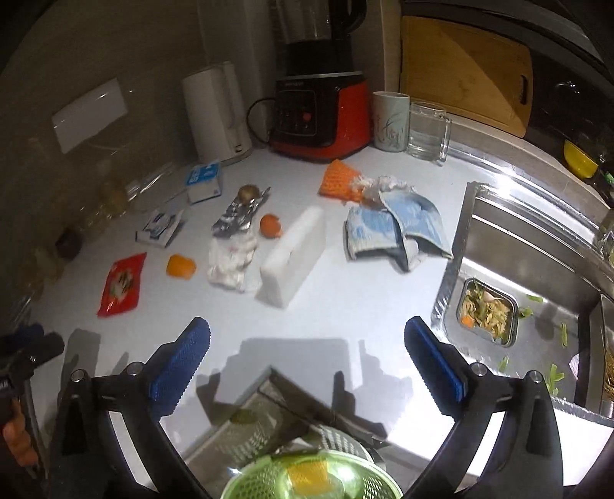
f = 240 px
Quick one: depth of the surface at <468, 121>? 439 mm.
camera to the surface at <341, 417> distance pls 160 mm.
What's the z-distance of the surface at <416, 422> from the camera? 145 mm.
Is the surface at <408, 385> further back in the scene than the surface at <185, 155>? (Y/N) N.
Tell me the distance between the surface at <341, 417> and the surface at <386, 248>. 183 mm.
In this picture, how far from the camera is the surface at <414, 408>? 155 mm.
Looking at this photo, what's the depth of the surface at <386, 248>? 258 mm.
